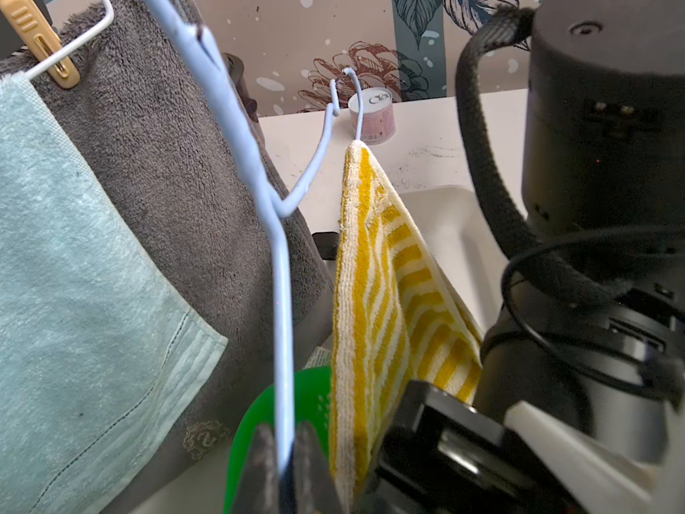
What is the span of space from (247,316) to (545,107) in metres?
0.304

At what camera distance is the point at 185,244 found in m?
0.292

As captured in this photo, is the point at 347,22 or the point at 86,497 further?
the point at 347,22

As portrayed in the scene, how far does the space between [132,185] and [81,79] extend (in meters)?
0.067

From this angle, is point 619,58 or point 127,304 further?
point 127,304

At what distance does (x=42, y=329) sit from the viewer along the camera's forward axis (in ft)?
0.728

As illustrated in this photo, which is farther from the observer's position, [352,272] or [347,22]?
[347,22]

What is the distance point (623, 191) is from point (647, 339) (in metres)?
0.046

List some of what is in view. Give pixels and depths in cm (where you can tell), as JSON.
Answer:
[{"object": "tan peg", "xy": [22, 15], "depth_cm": 16.3}, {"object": "blue hanger", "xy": [282, 293]}]

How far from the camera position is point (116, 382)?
0.266m

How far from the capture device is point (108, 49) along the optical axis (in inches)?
7.87

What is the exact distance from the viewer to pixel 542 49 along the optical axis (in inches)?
4.38

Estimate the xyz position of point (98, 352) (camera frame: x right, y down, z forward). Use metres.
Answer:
(-0.158, 0.058, 0.247)

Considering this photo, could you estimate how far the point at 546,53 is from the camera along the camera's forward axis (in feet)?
0.360

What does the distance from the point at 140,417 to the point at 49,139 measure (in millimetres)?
207

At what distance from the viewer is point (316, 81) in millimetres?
832

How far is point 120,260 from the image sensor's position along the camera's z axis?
0.228m

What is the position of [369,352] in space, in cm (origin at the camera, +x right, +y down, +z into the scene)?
(0.9, 3.6, 17.3)
